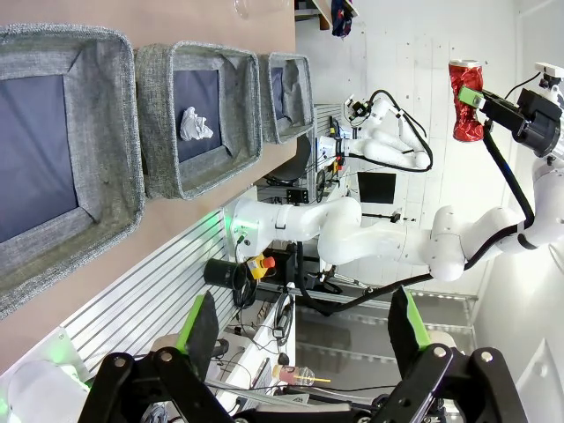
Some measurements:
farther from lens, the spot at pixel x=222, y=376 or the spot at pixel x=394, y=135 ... the spot at pixel x=394, y=135
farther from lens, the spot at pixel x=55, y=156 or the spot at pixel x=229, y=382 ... the spot at pixel x=229, y=382
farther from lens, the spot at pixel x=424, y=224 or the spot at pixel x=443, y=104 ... the spot at pixel x=424, y=224
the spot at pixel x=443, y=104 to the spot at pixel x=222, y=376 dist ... 327 cm
